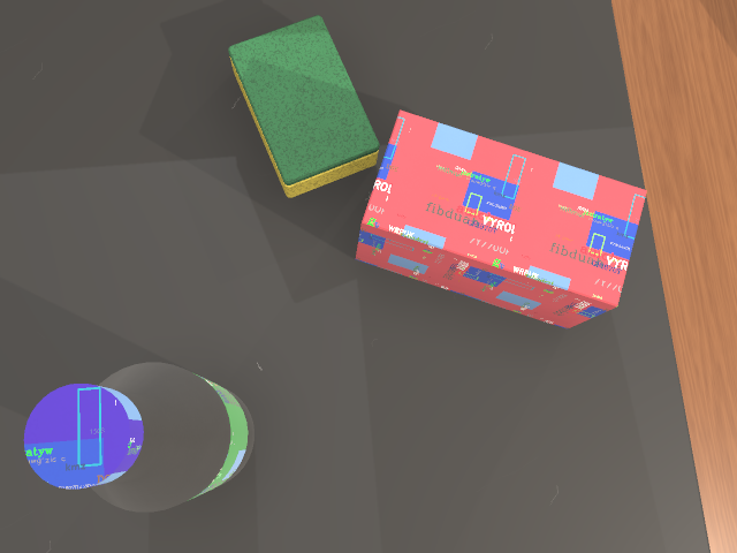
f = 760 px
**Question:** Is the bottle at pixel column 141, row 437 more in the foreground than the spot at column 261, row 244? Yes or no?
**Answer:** Yes

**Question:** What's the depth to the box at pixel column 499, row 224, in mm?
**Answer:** 394 millimetres from the camera.

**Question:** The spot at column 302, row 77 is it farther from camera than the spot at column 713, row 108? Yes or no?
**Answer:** No

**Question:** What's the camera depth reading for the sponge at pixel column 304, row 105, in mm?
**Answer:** Roughly 459 millimetres.

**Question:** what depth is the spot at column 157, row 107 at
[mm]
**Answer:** It's roughly 486 millimetres from the lens.

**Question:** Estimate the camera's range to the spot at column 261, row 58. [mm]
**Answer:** 464 millimetres or so.

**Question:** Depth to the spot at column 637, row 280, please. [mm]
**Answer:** 480 millimetres from the camera.

